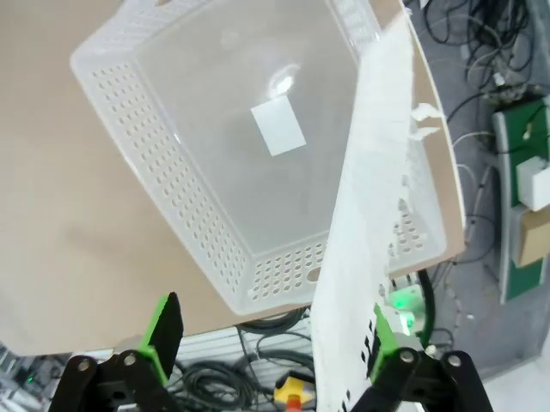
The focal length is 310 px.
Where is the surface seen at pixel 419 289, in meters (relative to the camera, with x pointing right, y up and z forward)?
(0.284, -0.148, 0.562)

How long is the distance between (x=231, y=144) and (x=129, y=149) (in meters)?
0.100

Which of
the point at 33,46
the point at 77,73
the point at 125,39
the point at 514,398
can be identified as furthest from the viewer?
the point at 514,398

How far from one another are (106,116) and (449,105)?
1.194m

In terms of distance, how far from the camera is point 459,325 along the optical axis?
5.289ft

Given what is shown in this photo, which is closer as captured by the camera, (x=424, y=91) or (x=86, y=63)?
(x=86, y=63)

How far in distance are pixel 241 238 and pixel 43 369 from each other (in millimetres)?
3253

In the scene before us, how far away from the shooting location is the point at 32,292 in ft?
1.512

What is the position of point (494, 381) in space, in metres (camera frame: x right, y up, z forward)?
(1.734, -1.323, 1.782)

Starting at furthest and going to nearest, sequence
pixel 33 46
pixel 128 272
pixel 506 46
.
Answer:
pixel 506 46 > pixel 128 272 > pixel 33 46

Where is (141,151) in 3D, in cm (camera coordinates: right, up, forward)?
(-11.1, 5.2, 23.9)

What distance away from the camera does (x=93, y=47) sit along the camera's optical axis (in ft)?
0.615

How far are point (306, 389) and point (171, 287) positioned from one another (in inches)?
19.33

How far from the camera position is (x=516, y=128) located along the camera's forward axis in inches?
34.32

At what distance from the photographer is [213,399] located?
0.789m

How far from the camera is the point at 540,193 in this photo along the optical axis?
0.865 m

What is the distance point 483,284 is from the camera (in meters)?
1.445

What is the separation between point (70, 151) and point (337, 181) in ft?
1.004

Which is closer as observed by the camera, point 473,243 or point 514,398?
point 473,243

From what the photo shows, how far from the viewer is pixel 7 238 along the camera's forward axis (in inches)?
15.58

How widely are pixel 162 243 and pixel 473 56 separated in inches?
48.07

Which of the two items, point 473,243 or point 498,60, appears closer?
point 498,60

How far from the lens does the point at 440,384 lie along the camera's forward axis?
7.9 cm
